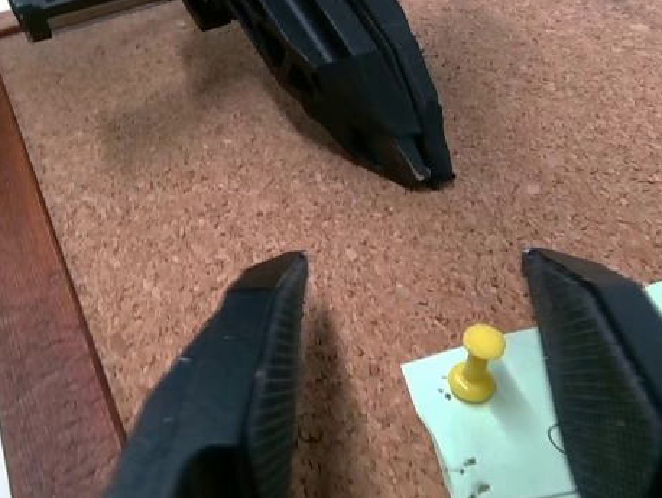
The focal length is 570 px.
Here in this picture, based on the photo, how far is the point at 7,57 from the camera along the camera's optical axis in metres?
0.198

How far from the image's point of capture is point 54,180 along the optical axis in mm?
149

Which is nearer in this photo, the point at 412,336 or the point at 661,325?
the point at 661,325

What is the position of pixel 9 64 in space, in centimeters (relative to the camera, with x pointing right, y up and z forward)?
(-10.9, 6.3, 19.4)

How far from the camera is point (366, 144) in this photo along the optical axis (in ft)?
0.429

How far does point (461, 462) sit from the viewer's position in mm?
88

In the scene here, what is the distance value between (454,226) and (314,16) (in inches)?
2.18

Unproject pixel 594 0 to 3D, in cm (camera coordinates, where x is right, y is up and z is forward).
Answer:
(8.9, 8.3, 18.2)

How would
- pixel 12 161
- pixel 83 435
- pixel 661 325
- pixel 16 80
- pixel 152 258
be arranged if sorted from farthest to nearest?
pixel 16 80 > pixel 12 161 > pixel 152 258 > pixel 83 435 > pixel 661 325

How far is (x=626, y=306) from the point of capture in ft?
0.231

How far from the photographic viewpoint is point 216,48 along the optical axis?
18.5 cm

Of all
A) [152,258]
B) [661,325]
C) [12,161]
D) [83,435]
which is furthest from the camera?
[12,161]

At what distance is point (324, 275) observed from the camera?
0.117m

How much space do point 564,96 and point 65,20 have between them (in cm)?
12.6

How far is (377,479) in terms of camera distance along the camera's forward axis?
0.292 feet

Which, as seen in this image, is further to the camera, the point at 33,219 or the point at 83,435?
the point at 33,219

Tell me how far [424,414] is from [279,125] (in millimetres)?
89

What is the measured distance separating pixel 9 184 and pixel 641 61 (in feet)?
0.573

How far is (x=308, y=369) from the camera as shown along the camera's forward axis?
0.103m

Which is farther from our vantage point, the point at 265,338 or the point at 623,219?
the point at 623,219

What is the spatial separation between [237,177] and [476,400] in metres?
0.079

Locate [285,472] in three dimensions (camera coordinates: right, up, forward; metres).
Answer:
(-0.006, -0.029, 0.076)

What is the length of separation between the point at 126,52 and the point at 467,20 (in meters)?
0.114
